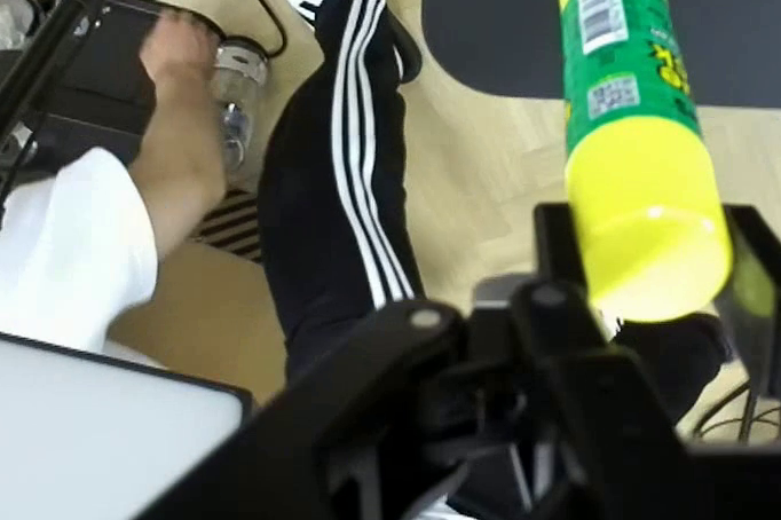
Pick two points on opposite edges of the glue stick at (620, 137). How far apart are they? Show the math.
True size ~ 2.7 cm
Endpoints: (567, 149), (697, 121)
Size in the image = sqrt((697 - 567)**2 + (149 - 121)**2) = 133 px
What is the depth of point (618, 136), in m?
0.17
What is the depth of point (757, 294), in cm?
14.3
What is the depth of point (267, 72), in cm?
136.0
